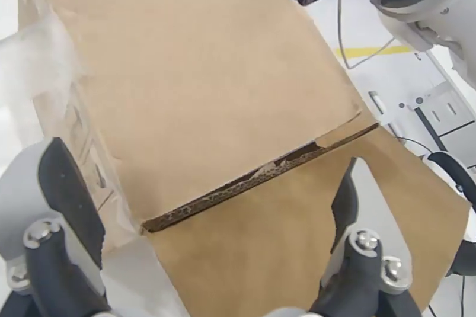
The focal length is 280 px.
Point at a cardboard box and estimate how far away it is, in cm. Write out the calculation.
Pixel: (237, 101)
Edges: (96, 152), (303, 10)
Size in the image = √((303 − 96)² + (152 − 10)²) = 251 px
Actual size ≈ 13.8 cm
Depth = focal length × actual size ÷ size in the image = 280 × 13.8 ÷ 251 = 15.4 cm
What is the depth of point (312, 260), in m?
0.16
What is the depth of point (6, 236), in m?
0.08
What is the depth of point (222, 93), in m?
0.15
